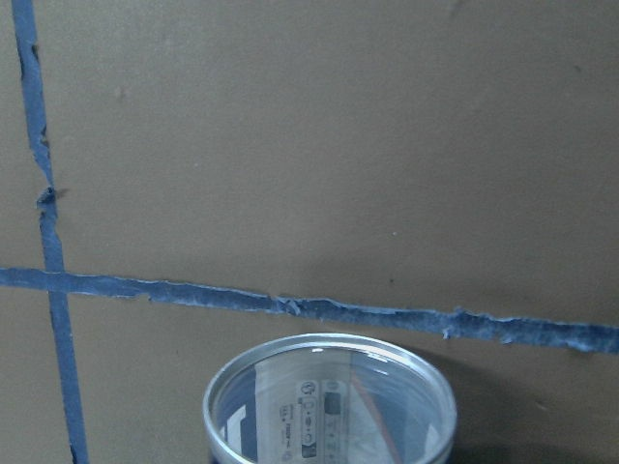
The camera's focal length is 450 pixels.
[INFO] depth offset the surface at (41, 289) relative to the surface at (374, 431): 3.7 cm
[INFO] the surface at (308, 178) distance from viewpoint: 16.5 cm
[INFO] lens-to-surface at (110, 340) distance: 20.3 cm
[INFO] the surface at (186, 180) camera depth: 17.7 cm
[INFO] the surface at (374, 431) ↔ the surface at (382, 180) distance: 9.4 cm
[INFO] Euclidean the surface at (110, 340)–the surface at (41, 289): 4.1 cm
